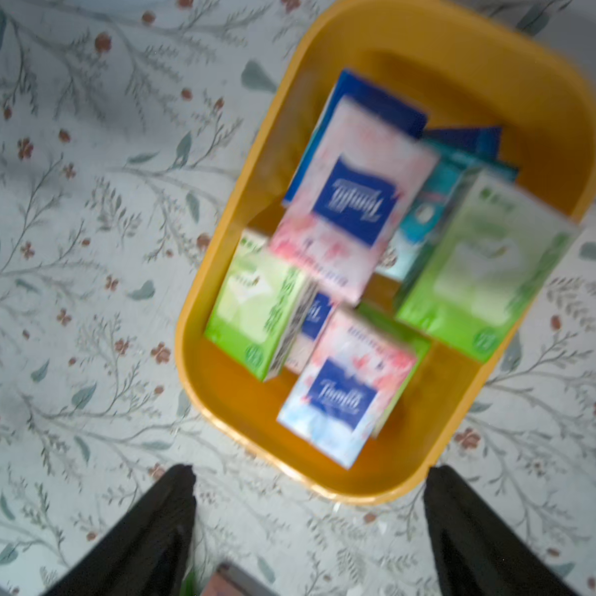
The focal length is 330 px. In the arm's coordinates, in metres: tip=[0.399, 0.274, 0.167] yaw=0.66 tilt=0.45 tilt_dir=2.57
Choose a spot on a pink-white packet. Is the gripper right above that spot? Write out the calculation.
Pink-white packet: pixel (354, 207)
Going straight down, the gripper lands at: (343, 381)
Error right in the image ≈ 0.008 m
Error up in the image ≈ 0.085 m
Image right, in the arm's axes = (cos(yaw), sin(yaw)) = (cos(0.66), sin(0.66)) = (0.790, 0.613)
Image up, in the arm's axes = (-sin(yaw), cos(yaw)) = (-0.613, 0.790)
Move = error right * image right + error up * image up = 0.008 * (0.790, 0.613) + 0.085 * (-0.613, 0.790) = (-0.046, 0.072) m
Goal = tip + move = (0.399, 0.274) + (-0.046, 0.072) = (0.353, 0.346) m
Distance to move = sqrt((-0.046)^2 + 0.072^2) = 0.085 m
Lined up (within 0.02 m)? 0.085 >= 0.02, so no
